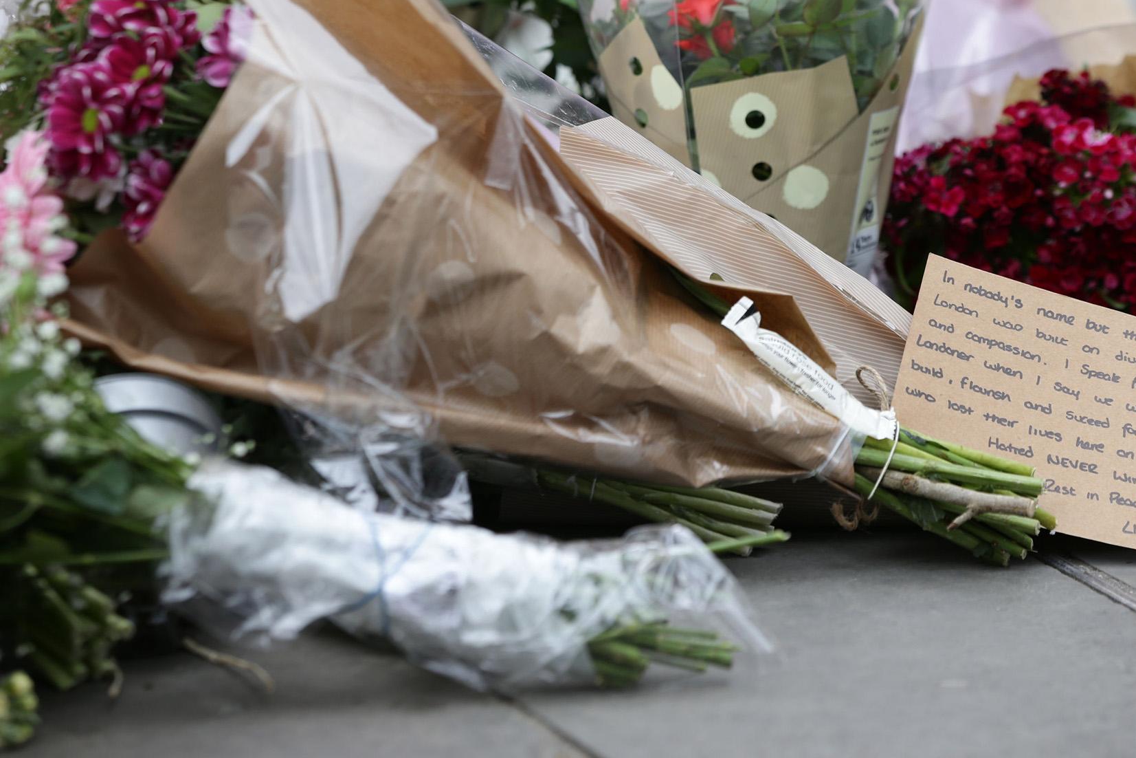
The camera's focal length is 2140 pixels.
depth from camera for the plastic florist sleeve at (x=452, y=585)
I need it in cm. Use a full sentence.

The range from the camera to the plastic florist sleeve at (x=452, y=585) is 72.8 centimetres.

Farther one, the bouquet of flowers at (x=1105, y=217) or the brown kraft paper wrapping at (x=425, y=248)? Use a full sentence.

From the camera's viewpoint, the farther of the bouquet of flowers at (x=1105, y=217) and the brown kraft paper wrapping at (x=425, y=248) is the bouquet of flowers.

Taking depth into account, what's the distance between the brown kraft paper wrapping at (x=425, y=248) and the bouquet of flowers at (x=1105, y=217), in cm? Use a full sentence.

In the real scene, the brown kraft paper wrapping at (x=425, y=248) and the bouquet of flowers at (x=1105, y=217) are separated by 36.4 centimetres, point to point.

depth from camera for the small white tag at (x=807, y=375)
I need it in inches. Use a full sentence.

Looking through the camera, the small white tag at (x=807, y=375) is about 32.8 inches away.

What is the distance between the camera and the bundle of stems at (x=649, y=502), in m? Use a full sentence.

The estimated depth of the bundle of stems at (x=649, y=502) from the camera is 0.831 metres.

